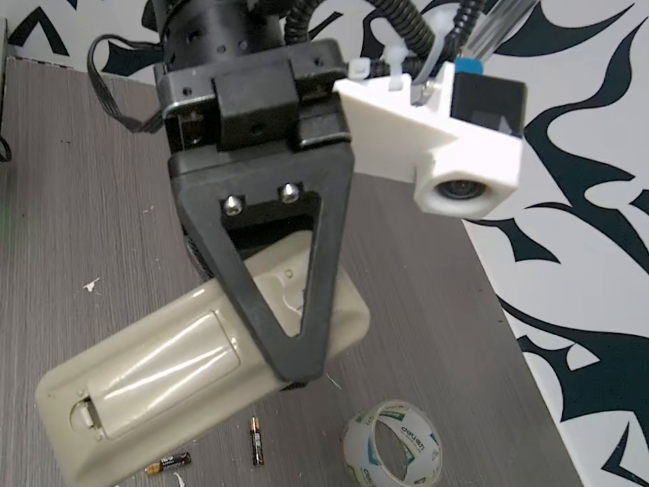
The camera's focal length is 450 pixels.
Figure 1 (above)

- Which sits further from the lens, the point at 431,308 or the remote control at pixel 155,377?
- the point at 431,308
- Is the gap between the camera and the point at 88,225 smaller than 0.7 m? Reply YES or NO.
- YES
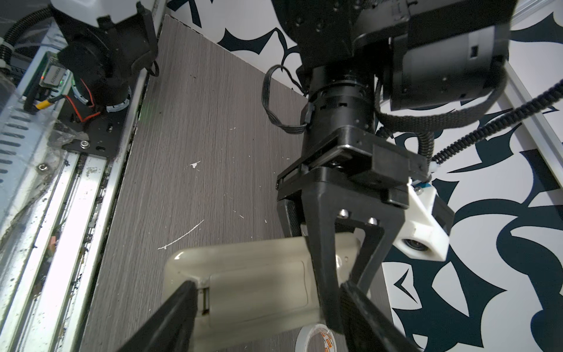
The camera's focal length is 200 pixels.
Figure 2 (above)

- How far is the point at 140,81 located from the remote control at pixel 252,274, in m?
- 0.40 m
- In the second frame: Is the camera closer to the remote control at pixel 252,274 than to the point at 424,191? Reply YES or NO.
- YES
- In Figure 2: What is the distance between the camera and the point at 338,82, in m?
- 0.15 m
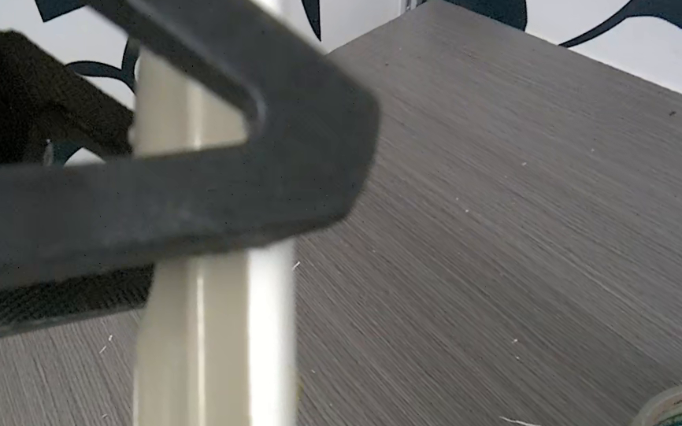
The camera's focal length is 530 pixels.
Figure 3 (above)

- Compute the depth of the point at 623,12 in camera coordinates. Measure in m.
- 0.62 m
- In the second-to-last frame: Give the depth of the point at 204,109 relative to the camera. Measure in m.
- 0.42 m
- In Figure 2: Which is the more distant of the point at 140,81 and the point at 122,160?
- the point at 140,81
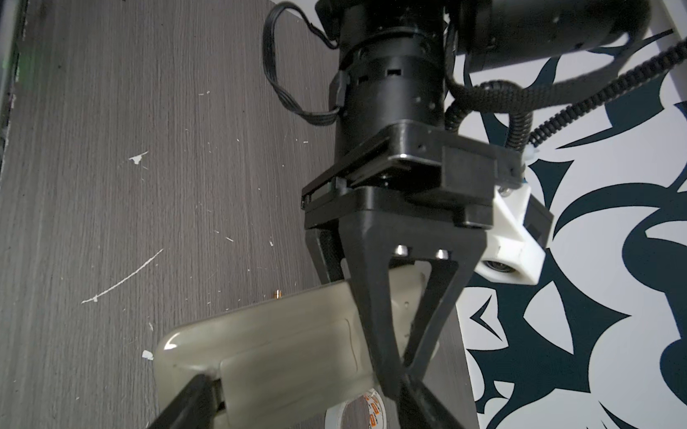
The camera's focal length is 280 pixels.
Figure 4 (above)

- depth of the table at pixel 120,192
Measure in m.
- 0.26 m
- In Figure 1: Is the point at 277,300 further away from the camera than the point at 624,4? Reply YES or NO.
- NO
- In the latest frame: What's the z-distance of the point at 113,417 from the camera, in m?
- 0.21 m
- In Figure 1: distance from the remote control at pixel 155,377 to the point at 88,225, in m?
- 0.38 m
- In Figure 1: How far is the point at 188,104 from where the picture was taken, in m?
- 0.15 m
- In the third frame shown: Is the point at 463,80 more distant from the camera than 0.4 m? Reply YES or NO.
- YES
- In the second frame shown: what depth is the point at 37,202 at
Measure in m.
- 0.24 m
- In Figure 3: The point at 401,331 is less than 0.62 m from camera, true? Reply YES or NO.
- YES
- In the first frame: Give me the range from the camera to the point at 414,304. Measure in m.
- 0.68 m
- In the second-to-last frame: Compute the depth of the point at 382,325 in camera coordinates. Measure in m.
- 0.39 m
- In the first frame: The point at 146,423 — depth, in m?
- 0.15 m
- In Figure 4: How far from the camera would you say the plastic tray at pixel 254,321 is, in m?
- 0.11 m
